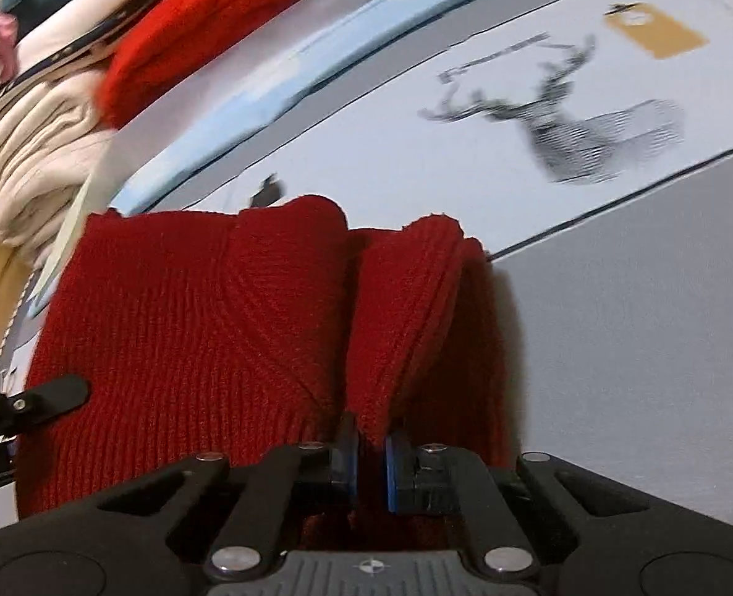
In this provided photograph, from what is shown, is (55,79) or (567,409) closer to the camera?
(567,409)

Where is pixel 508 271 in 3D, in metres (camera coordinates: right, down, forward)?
(0.087, -0.017, 0.273)

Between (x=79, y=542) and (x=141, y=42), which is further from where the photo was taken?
(x=141, y=42)

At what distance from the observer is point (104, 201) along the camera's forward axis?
82.6 cm

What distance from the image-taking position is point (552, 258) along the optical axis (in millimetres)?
259

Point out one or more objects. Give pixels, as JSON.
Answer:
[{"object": "red knit garment", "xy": [204, 322]}]

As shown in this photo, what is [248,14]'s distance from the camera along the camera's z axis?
0.66 meters

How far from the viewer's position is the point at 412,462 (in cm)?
9.7

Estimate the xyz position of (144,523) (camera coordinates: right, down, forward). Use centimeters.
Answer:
(-3.5, 3.5, 6.0)

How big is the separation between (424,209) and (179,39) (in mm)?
634

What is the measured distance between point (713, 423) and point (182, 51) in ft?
2.88

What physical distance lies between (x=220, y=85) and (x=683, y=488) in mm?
865

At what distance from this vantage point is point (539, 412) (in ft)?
0.71

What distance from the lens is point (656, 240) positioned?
223 mm

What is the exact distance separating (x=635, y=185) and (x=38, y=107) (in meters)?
1.12

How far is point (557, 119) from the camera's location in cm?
31.8

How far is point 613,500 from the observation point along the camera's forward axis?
0.07m

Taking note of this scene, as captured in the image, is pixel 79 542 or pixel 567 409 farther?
pixel 567 409
